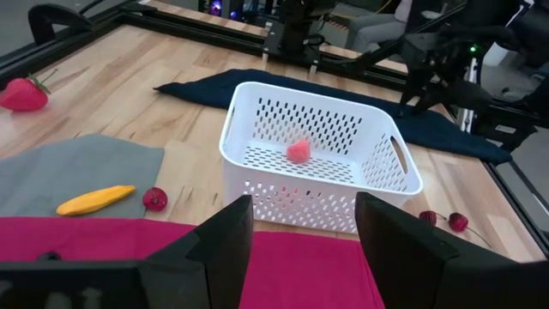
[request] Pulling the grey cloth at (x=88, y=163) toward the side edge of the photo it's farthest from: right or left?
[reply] right
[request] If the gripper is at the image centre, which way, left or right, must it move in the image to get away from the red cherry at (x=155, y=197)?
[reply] right
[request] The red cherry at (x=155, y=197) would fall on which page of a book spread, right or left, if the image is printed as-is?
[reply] left
